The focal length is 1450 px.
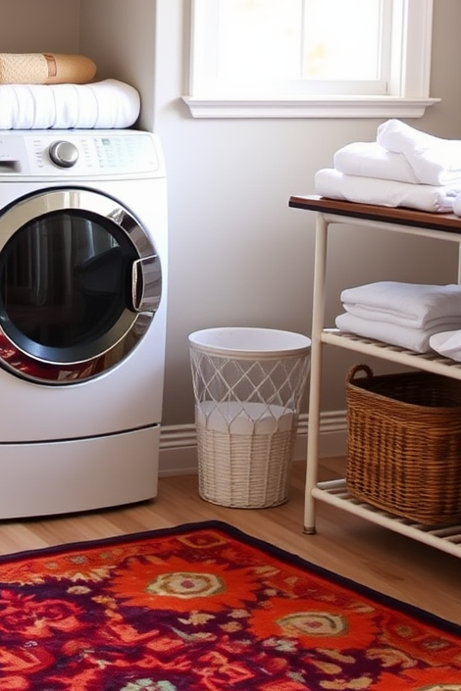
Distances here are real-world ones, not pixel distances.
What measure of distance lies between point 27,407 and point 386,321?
87cm

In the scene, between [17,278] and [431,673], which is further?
[17,278]

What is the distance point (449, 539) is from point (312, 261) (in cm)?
109

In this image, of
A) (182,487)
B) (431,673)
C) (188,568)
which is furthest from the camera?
(182,487)

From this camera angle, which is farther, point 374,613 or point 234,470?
point 234,470

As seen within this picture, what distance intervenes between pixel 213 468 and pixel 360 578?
596 mm

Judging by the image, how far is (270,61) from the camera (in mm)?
3866

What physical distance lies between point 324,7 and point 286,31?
13 cm

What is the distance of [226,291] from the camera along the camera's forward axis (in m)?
3.88

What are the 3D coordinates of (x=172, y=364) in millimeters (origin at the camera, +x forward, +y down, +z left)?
(3865, 49, 156)

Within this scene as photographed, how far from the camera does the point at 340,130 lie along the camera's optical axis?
394 cm

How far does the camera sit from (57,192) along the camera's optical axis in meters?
3.35

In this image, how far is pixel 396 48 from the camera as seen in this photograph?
399 cm

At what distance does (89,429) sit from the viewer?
3527mm

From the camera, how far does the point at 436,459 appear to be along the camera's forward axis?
317 cm

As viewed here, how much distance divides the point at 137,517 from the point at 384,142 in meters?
1.11

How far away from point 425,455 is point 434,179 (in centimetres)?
60

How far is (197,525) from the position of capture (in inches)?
137

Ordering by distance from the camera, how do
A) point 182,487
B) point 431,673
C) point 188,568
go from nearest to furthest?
point 431,673
point 188,568
point 182,487

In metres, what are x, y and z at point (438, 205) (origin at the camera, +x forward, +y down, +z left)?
(3.02, -0.29, -0.43)

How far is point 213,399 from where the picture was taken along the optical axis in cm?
371

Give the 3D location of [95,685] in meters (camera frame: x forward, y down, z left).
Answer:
(2.58, 0.60, 0.24)

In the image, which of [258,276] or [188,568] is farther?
[258,276]
